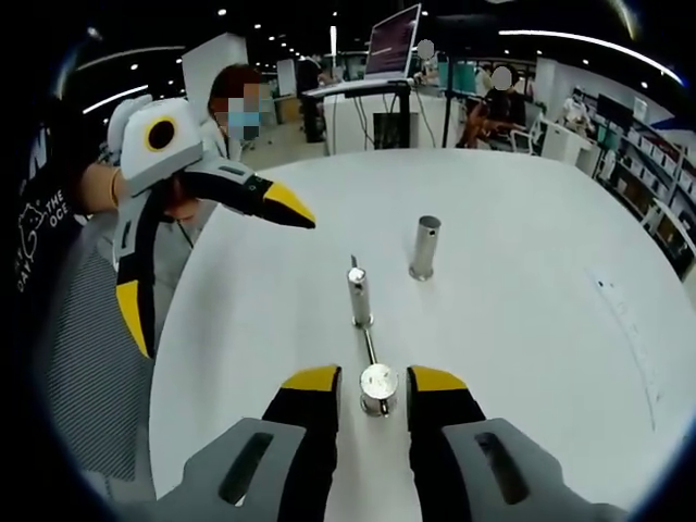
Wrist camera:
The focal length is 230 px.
Query: Is the spot at pixel (x=346, y=138) less than 4 meters away from where the picture was taken? Write 1 for yes and 0 for no.
Result: 1
Query: Is the spot at pixel (x=233, y=260) less than 0.2 meters away from where the picture was taken? Write 1 for yes and 0 for no.
Result: 0
Query: Is the spot at pixel (x=256, y=301) less than 0.3 meters away from where the picture was taken? Write 1 for yes and 0 for no.
Result: 1
Query: Is the spot at pixel (x=182, y=342) less than 0.1 meters away from where the picture was taken? Write 1 for yes and 0 for no.
Result: 0
